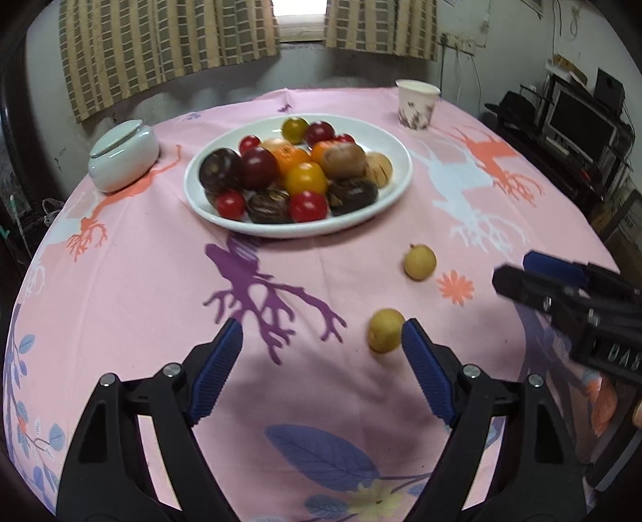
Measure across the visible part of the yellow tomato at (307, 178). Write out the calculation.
True span ≈ 3.5 cm
Edges: (285, 180), (326, 177)
Span in the image = sqrt((326 - 285)^2 + (180 - 177)^2) = 41 px
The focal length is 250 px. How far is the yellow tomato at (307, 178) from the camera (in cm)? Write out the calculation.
Distance = focal length * true span / span in the image = 250 * 3.5 / 41 = 21.3 cm
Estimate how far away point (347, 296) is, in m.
0.18
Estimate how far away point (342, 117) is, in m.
0.32
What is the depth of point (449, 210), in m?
0.23
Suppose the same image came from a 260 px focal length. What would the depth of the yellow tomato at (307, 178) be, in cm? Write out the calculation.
Distance = focal length * true span / span in the image = 260 * 3.5 / 41 = 22.2 cm
